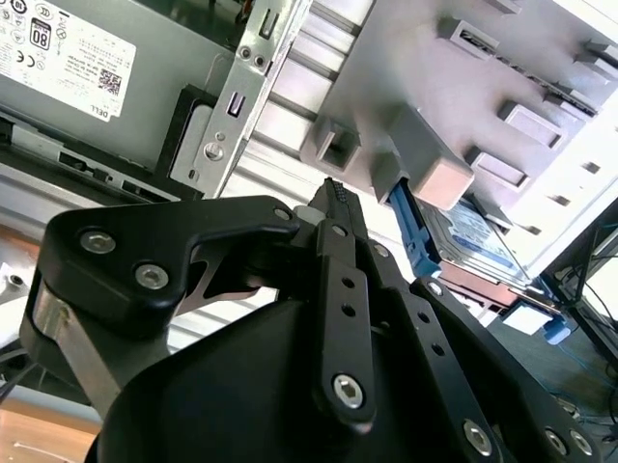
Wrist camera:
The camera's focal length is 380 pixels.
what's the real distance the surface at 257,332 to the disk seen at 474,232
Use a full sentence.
The distance of the surface at 257,332 from the disk seen at 474,232 is about 26.4 centimetres.
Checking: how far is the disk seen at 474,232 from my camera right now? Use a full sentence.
Measured from the camera, the disk seen at 474,232 is 29.9 centimetres away.
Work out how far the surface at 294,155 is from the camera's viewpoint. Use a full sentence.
In this image, the depth of the surface at 294,155 is roughly 36.8 centimetres.
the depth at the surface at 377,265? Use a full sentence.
Along the camera's viewing axis, the surface at 377,265 is 11.4 centimetres out.
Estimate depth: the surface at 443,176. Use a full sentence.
From where the picture was taken, the surface at 443,176 is about 21.9 centimetres away.
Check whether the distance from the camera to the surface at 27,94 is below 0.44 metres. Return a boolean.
True
